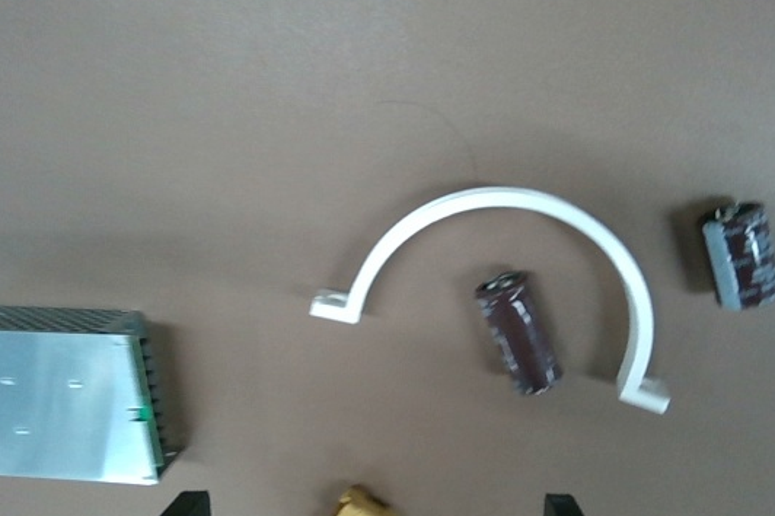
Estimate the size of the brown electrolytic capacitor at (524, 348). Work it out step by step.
True span ≈ 6.7 cm
Edges: (498, 276), (540, 393)
Span in the image = √((540 - 498)² + (393 - 276)²) = 124 px
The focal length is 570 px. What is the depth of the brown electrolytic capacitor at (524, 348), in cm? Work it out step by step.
Depth = focal length × true span / span in the image = 570 × 6.7 / 124 = 30.8 cm
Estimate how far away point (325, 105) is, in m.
0.290
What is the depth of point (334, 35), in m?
0.278
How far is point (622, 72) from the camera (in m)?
0.272
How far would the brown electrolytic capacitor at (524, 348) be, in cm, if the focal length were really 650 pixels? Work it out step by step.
Depth = focal length × true span / span in the image = 650 × 6.7 / 124 = 35.1 cm
